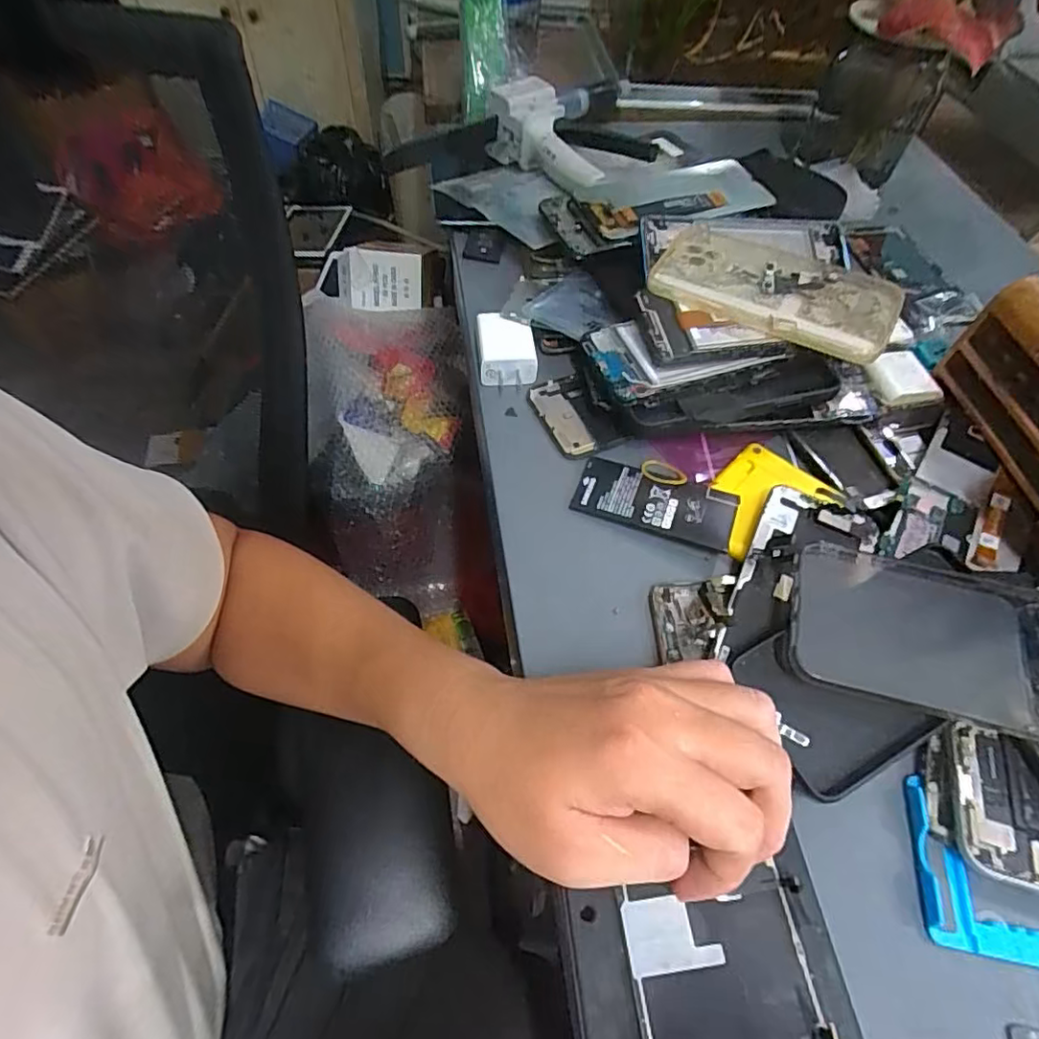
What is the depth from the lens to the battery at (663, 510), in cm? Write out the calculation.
Edges: (577, 482), (732, 525)
Actual size across the view ≈ 10.2 cm
Size in the image = √((732 - 577)² + (525 - 482)²) = 161 px
Focal length ≈ 600 px
Depth = focal length × actual size / size in the image = 600 × 10.2 / 161 = 38.0 cm
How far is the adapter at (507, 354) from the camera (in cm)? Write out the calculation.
Edges: (497, 312), (497, 387)
Actual size across the view ≈ 5.4 cm
Size in the image = 387 - 312 = 75 px
Depth = focal length × actual size / size in the image = 600 × 5.4 / 75 = 43.2 cm
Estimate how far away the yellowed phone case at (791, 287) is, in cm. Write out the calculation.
Edges: (659, 255), (895, 329)
Actual size across the view ≈ 17.5 cm
Size in the image = √((895 - 659)² + (329 - 255)²) = 247 px
Depth = focal length × actual size / size in the image = 600 × 17.5 / 247 = 42.5 cm
